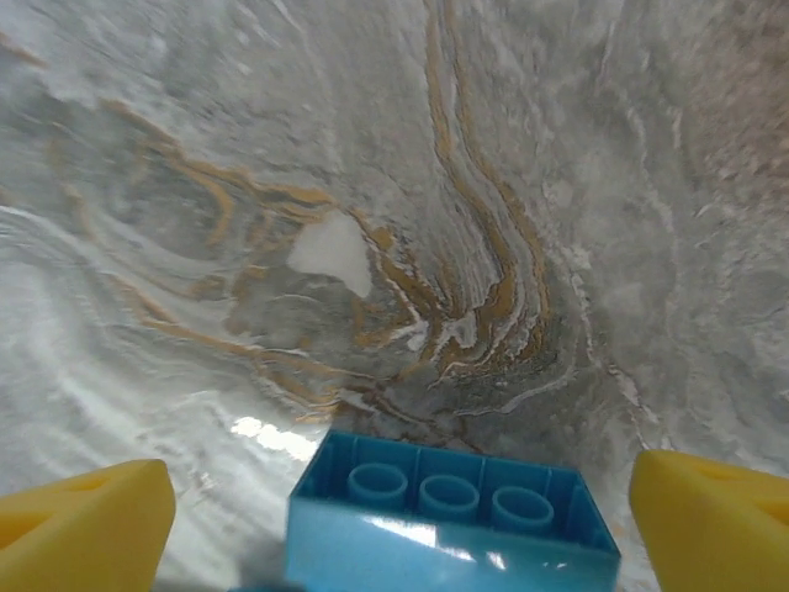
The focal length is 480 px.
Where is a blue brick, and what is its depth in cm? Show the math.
Position in the image: (451, 530)
Opposite edges: (289, 511), (598, 511)
Apparent size = 598 - 289 = 309 px
Physical size: about 6.3 cm
Depth = focal length * physical size / apparent size = 480 * 6.3 / 309 = 9.8 cm
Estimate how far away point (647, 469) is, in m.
0.088
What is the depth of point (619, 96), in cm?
10.4
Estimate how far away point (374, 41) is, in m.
0.108
